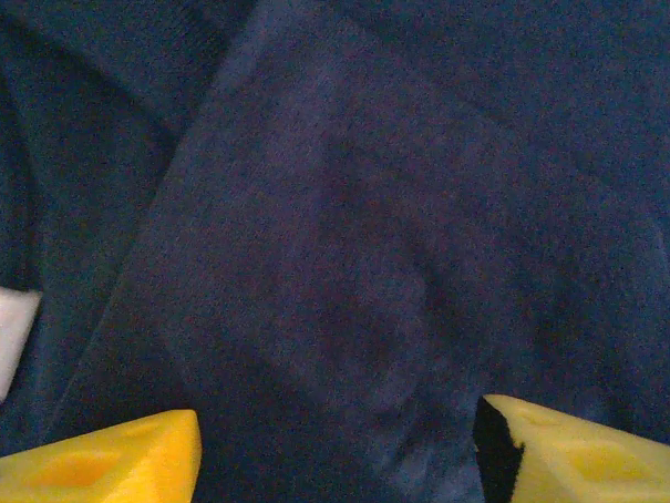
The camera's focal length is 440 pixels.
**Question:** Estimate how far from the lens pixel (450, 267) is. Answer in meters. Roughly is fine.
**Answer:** It's 0.11 m away.

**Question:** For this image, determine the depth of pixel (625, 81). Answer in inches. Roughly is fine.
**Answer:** 4 in or so.

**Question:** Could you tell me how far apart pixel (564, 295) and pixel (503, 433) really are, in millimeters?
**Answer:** Straight line: 48 mm.

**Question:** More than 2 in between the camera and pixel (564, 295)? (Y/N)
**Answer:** Y

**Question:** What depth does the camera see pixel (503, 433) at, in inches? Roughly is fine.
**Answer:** Depth: 3 in.

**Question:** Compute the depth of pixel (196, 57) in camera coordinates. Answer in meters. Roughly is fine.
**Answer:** Looks like 0.10 m.

